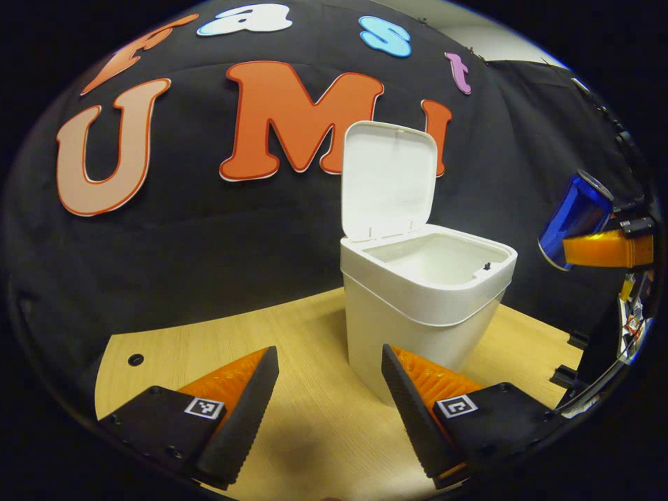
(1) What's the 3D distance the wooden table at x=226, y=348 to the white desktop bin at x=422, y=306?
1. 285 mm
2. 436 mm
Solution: 2. 436 mm
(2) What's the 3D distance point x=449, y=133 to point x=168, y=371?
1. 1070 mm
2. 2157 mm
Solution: 1. 1070 mm
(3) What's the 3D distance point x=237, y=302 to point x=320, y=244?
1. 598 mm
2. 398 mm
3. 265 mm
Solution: 3. 265 mm
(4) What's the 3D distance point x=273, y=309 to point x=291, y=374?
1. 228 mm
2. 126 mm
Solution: 1. 228 mm
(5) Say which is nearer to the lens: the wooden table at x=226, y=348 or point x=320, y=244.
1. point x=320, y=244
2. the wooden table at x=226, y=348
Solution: 2. the wooden table at x=226, y=348
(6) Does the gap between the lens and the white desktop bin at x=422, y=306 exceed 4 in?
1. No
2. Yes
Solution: 2. Yes
